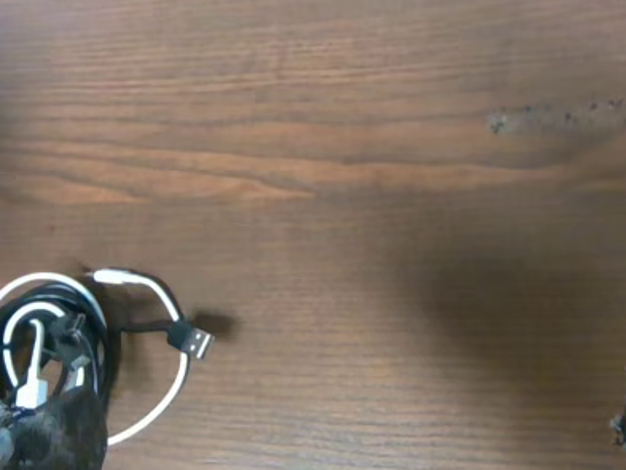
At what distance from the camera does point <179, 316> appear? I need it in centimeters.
I'd estimate 27.8 centimeters.
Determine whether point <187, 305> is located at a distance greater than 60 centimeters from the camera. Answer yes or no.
no
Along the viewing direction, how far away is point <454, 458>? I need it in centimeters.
Around 22.4 centimeters.
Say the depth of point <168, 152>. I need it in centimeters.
It's 32.6 centimeters away.
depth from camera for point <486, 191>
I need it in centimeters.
26.9 centimeters or so.
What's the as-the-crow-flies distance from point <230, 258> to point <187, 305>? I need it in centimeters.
The distance is about 3.4 centimeters.
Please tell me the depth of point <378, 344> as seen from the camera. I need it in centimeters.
About 25.2 centimeters.
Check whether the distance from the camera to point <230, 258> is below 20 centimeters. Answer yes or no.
no
